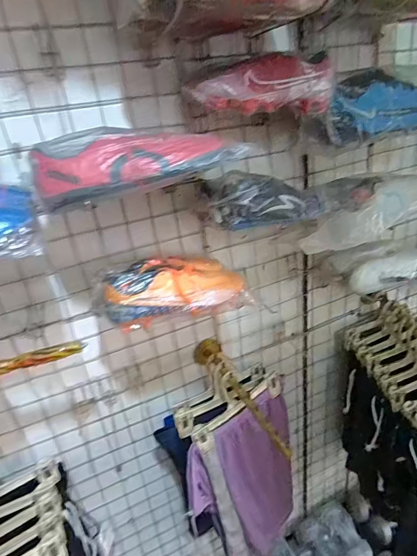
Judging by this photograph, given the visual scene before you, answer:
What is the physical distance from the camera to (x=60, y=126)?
0.576 m

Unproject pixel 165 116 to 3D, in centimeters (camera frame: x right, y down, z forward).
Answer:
(-7.5, -28.3, 63.3)

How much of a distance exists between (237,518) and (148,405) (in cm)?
36.0

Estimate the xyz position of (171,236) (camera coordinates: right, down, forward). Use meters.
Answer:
(-0.075, -0.083, 0.724)

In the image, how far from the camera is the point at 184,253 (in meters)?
0.749

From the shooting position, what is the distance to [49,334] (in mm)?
681

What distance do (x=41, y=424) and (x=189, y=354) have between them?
343mm

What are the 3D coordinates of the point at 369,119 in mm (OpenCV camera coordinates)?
(272, -268, 607)

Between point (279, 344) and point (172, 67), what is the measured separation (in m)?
0.677

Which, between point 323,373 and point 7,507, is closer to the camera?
point 7,507

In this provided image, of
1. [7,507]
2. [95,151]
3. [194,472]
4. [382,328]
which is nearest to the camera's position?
[95,151]

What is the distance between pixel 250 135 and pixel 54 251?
0.432 metres

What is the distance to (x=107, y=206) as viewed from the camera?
0.640m

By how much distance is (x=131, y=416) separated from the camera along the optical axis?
0.834m

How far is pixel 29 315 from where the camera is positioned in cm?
64.9

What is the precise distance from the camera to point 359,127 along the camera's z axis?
616 mm

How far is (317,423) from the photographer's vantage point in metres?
1.127

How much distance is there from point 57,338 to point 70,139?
381 millimetres

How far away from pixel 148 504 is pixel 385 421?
0.647 metres

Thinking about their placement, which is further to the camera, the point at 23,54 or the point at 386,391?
the point at 386,391

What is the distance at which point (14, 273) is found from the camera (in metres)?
0.620

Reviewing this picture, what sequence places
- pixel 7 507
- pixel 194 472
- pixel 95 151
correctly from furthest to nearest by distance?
pixel 194 472
pixel 7 507
pixel 95 151
